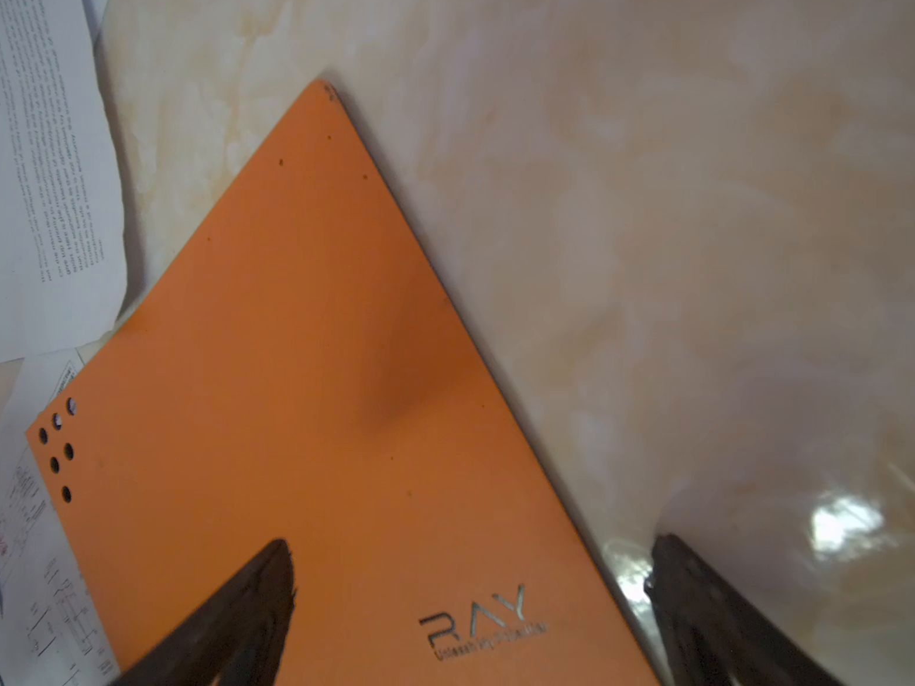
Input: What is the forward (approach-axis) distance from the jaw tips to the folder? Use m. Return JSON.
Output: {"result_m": 0.050}
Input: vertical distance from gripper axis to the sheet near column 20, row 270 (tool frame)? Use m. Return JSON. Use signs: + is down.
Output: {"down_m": -0.020}
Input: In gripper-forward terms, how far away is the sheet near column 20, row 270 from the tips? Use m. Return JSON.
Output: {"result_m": 0.154}
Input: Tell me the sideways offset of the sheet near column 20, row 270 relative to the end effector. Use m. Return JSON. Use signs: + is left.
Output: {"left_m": 0.251}
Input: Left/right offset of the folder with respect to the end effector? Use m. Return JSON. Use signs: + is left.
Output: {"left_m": 0.061}
